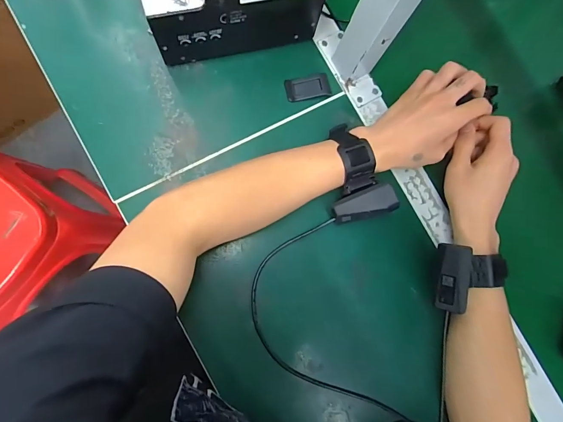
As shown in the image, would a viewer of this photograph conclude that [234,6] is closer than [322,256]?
Yes

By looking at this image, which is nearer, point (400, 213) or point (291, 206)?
point (291, 206)

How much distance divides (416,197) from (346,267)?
0.125 m

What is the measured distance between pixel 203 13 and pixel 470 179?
13.00 inches

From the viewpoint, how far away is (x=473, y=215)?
35.3cm

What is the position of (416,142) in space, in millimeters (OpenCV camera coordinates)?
(151, -76, 353)

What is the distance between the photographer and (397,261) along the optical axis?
384 millimetres

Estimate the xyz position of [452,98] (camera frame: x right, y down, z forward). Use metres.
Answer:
(0.188, -0.124, 0.347)

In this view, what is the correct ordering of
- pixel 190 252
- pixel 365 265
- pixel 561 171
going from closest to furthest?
1. pixel 190 252
2. pixel 365 265
3. pixel 561 171

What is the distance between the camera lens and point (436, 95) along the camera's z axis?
1.149 feet

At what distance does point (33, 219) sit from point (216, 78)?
1.529 ft

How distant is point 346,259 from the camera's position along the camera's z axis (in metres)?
0.386

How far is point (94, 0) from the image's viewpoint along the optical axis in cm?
37.7

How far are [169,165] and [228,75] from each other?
0.132 metres

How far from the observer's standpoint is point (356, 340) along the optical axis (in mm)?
378

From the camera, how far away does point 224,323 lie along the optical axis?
35.7 centimetres

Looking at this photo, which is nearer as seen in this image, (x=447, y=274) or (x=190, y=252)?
(x=190, y=252)

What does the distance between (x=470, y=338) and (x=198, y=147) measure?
0.359 meters

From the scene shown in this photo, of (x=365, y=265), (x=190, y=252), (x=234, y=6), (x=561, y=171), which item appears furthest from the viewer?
(x=561, y=171)

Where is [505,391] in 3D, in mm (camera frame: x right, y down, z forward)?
(224, 179, 314)

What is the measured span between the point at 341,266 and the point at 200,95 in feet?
0.860

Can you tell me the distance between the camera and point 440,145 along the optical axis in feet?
1.192

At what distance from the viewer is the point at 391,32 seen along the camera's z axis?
1.077ft
